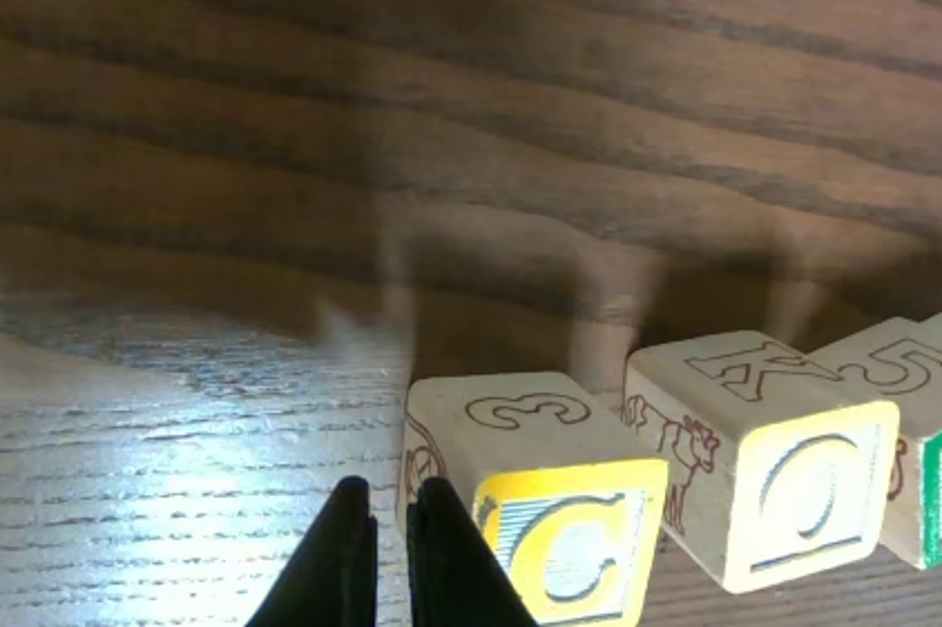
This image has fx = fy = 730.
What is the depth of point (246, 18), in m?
0.099
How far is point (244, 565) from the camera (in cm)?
12.2
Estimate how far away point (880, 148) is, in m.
0.135
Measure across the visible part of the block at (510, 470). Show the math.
True size ~ 4.4 cm
Edges: (409, 394), (648, 574)
Apparent size = sqrt((648 - 409)**2 + (574 - 394)**2) = 299 px
